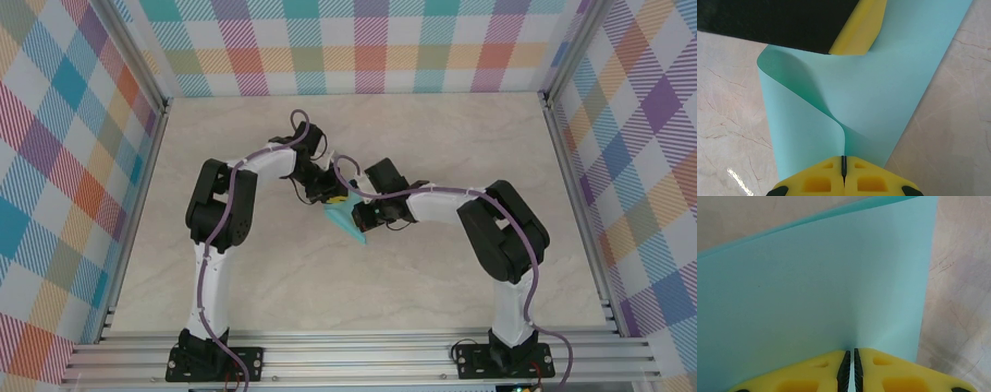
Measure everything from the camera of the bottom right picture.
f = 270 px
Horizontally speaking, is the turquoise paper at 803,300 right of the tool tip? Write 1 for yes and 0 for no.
0
